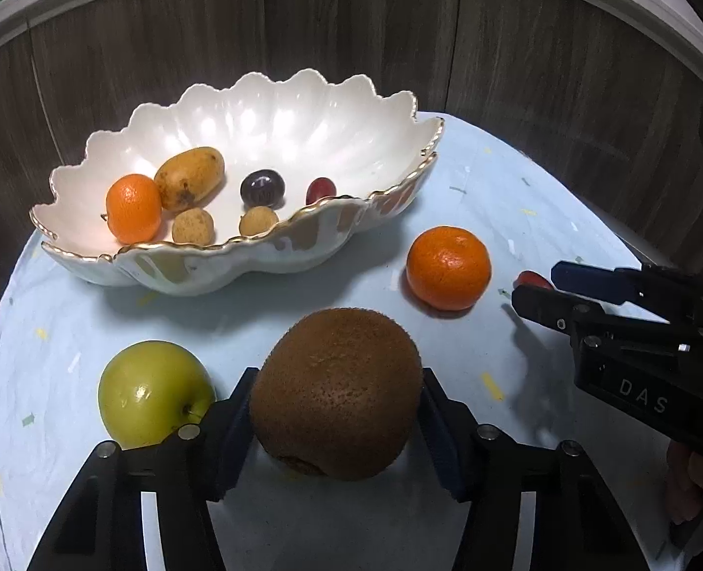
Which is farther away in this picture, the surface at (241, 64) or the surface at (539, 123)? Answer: The surface at (241, 64)
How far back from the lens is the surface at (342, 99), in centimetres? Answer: 24.6 cm
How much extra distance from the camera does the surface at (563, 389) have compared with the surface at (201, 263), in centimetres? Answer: 2.8 cm
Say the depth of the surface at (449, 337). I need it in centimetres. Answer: 14.4 cm
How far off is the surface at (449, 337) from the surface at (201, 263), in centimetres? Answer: 11.6 cm
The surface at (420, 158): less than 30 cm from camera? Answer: Yep
